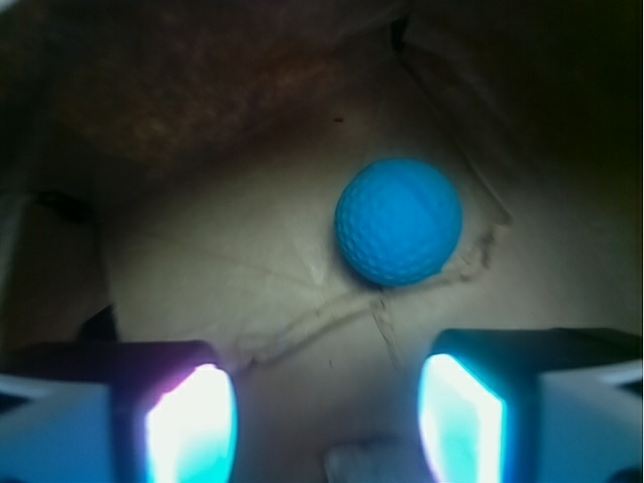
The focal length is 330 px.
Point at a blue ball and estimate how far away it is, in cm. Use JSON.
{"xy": [397, 220], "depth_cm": 10.5}
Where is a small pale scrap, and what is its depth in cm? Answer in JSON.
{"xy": [375, 465], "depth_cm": 11.6}
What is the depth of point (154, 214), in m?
0.141
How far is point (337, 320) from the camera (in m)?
0.126
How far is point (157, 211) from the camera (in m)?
0.141
